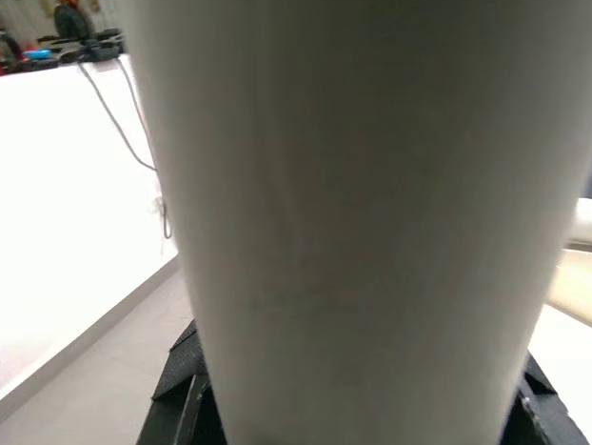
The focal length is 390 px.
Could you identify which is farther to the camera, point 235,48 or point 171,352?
point 171,352

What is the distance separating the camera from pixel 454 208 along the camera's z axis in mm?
54

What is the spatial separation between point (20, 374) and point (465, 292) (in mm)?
1262

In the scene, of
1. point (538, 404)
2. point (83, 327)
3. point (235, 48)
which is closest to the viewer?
point (235, 48)

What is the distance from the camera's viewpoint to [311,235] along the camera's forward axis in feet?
0.181

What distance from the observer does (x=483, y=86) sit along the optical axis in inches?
1.95

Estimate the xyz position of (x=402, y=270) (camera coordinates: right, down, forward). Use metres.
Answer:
(0.016, 0.007, 0.057)

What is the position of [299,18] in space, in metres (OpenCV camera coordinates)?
(0.000, -0.025, 0.047)

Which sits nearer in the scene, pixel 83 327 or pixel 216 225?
pixel 216 225

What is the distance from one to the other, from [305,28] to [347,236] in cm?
2.8

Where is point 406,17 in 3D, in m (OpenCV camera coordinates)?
(0.013, -0.025, 0.046)

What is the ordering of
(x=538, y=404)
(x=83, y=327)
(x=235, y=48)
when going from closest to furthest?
(x=235, y=48) < (x=538, y=404) < (x=83, y=327)

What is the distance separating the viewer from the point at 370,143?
0.166ft

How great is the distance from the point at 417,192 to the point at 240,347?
38mm

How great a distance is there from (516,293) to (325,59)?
0.152ft

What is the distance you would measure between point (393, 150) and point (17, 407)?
1270 millimetres

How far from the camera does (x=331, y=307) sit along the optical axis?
59 mm

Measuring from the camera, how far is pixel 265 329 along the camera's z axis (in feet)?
0.202

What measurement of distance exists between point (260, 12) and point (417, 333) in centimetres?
5.1

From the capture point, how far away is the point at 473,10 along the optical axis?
1.84 inches

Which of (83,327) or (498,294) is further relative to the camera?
(83,327)

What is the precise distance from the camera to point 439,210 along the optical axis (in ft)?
0.176

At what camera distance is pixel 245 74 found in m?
0.050
